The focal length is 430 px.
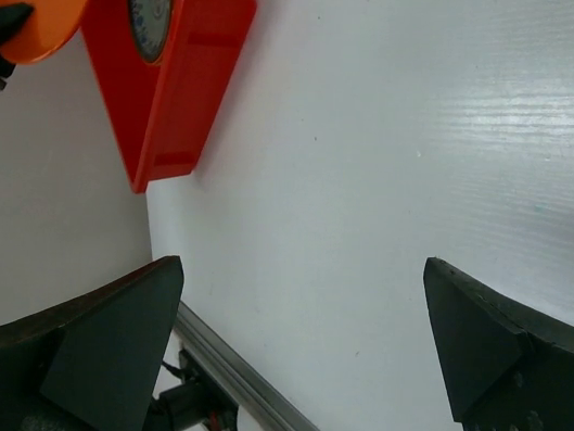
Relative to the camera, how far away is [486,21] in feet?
0.697

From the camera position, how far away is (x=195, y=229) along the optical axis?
60.4 centimetres

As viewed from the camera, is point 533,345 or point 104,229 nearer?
point 533,345

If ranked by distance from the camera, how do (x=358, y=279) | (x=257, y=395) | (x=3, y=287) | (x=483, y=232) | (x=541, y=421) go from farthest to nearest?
1. (x=3, y=287)
2. (x=257, y=395)
3. (x=358, y=279)
4. (x=483, y=232)
5. (x=541, y=421)

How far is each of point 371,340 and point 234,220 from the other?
0.230 meters

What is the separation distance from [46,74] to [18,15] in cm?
27.7

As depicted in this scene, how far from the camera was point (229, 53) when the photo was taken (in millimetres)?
421

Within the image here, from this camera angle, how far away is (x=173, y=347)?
0.773 metres

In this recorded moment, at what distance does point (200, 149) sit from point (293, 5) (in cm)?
24.0

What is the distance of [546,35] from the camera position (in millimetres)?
189

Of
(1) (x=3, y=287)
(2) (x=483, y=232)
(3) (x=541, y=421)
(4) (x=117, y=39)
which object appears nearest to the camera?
(3) (x=541, y=421)

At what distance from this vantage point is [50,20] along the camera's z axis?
45.7cm

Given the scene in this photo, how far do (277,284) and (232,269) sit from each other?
3.95 inches

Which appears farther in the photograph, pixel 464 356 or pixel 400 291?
pixel 400 291

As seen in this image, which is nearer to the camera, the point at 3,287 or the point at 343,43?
the point at 343,43

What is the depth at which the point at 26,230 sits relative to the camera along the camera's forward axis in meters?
0.745

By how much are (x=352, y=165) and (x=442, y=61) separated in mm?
102

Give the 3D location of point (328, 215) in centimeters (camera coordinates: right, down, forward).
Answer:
(3.4, 0.0, 34.8)

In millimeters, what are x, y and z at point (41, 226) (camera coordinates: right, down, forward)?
(-418, 19, 755)

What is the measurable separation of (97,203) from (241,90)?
47.3 centimetres

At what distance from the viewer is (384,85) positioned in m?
0.278

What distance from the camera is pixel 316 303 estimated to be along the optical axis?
0.383 meters

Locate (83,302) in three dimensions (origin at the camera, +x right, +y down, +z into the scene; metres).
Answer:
(-0.048, 0.020, 0.103)
